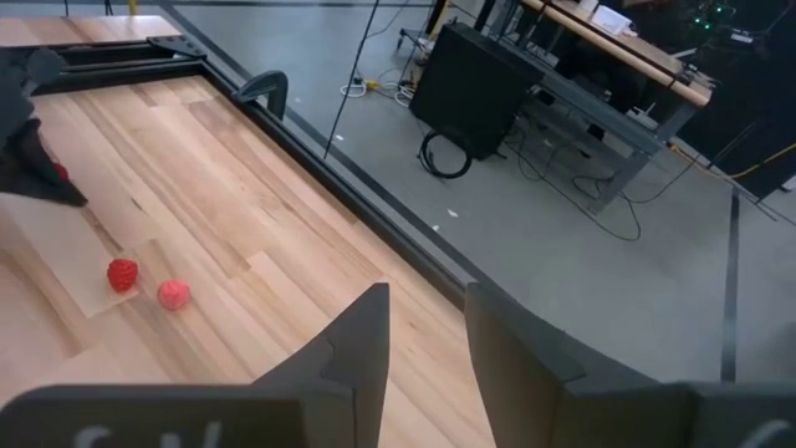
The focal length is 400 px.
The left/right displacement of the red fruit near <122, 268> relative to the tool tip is 24.6 centimeters to the left.
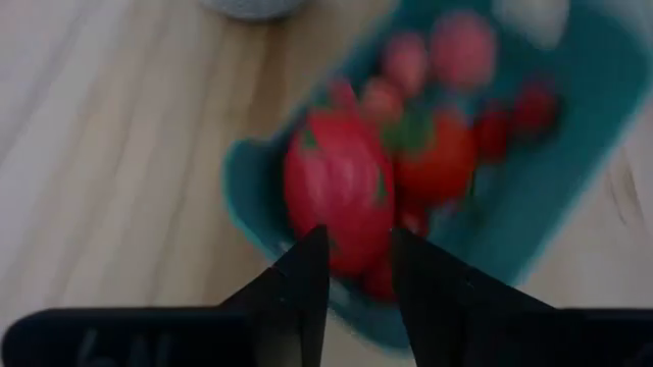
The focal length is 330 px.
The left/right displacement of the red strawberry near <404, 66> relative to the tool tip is 2.6 centimeters to the right.
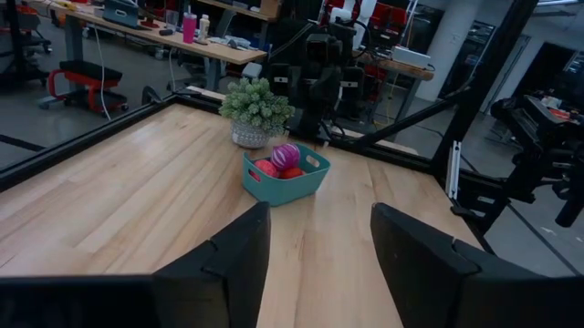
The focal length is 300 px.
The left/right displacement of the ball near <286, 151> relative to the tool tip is 2.4 centimeters to the left.
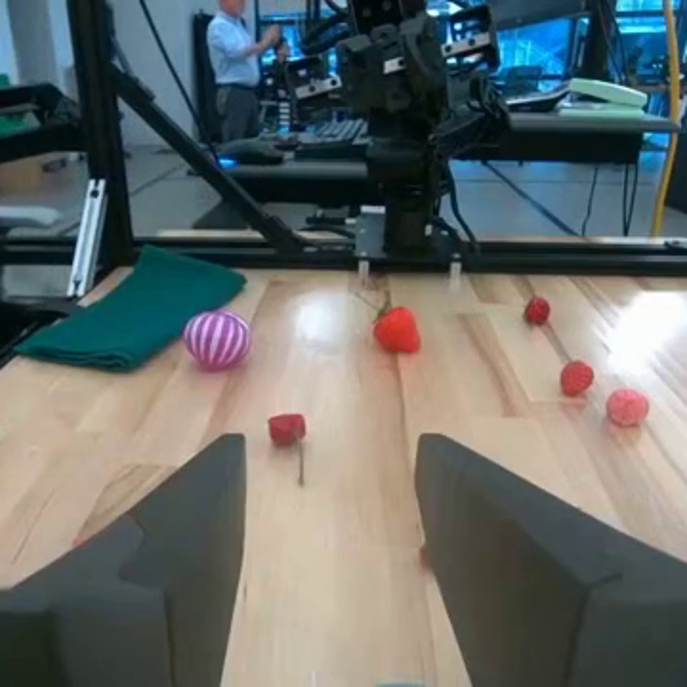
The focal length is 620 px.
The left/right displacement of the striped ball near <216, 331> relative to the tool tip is 6.4 centimeters to the left.
